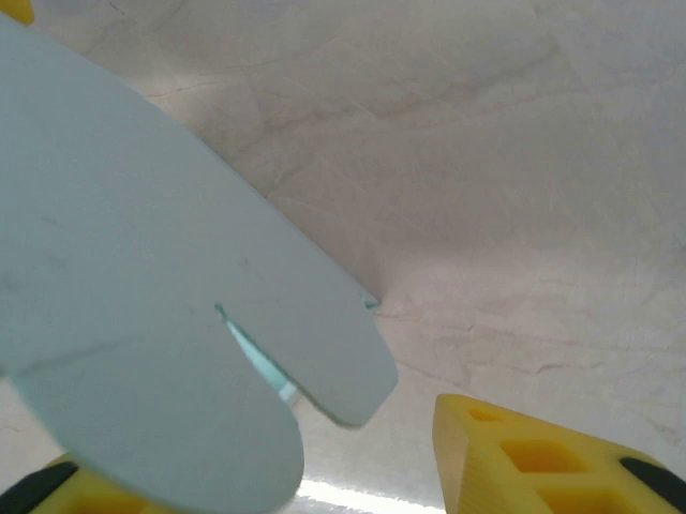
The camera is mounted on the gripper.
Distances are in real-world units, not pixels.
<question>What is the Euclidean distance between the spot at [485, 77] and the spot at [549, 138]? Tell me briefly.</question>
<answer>About 4.4 cm.</answer>
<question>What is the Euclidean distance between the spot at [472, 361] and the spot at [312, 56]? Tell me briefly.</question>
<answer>About 18.5 cm.</answer>
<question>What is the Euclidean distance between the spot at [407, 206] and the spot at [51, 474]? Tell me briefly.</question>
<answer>About 18.2 cm.</answer>
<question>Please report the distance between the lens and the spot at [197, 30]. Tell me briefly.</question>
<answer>26.3 cm, roughly.</answer>
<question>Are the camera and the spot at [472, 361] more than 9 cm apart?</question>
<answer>Yes.</answer>
